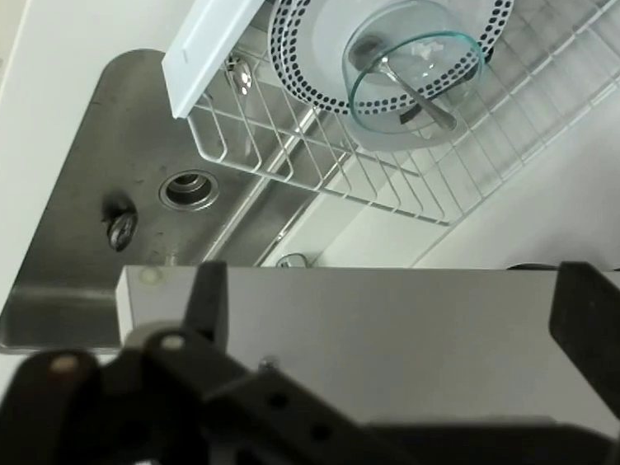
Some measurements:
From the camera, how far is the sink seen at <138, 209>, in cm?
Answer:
115.1 cm.
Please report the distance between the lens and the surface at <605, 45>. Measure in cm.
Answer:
75.8 cm.
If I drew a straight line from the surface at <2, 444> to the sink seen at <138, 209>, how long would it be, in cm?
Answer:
110.5 cm.
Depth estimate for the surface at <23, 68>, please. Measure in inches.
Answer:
26.5 in.
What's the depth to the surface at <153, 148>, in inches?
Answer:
41.4 in.
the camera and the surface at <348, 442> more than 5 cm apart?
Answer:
Yes.
